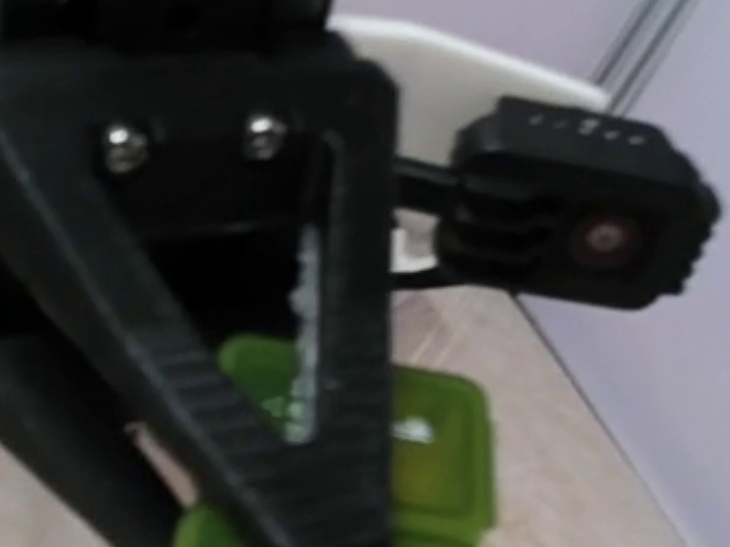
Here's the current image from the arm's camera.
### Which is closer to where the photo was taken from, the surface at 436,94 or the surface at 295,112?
The surface at 295,112.

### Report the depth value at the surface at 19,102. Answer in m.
0.138 m, roughly.

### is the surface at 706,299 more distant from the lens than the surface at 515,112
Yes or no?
yes

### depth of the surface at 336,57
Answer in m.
0.166 m, roughly.

